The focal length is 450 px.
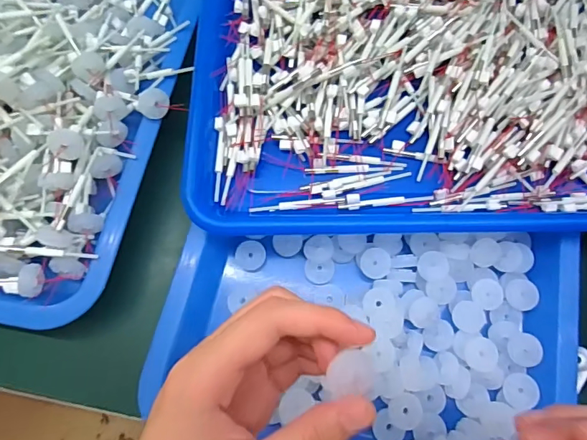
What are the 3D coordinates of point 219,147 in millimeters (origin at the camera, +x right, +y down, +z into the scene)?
(-50, -51, 311)

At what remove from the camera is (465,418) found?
289 millimetres

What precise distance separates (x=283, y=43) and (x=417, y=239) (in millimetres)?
173

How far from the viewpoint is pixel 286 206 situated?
30.2 centimetres

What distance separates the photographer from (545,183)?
0.924 ft

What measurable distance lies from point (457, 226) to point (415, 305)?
6.1 centimetres

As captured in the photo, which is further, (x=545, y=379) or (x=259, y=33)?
(x=259, y=33)

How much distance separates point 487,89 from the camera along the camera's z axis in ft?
0.965

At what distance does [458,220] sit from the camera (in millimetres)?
293

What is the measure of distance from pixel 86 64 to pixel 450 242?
0.942 feet

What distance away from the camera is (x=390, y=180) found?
0.302m

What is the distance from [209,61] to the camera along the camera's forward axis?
1.020 feet

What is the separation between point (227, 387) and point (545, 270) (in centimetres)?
23.3

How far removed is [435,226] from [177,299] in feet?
0.582

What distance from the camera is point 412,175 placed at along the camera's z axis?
303 millimetres

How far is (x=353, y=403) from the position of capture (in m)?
0.184

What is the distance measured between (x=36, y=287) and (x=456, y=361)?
275 mm

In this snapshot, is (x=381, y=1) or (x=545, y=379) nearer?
(x=545, y=379)

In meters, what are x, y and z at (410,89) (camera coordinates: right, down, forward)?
(0.085, -0.095, 0.311)

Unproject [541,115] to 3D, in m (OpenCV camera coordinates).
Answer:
(0.171, -0.072, 0.287)

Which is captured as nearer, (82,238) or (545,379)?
(545,379)
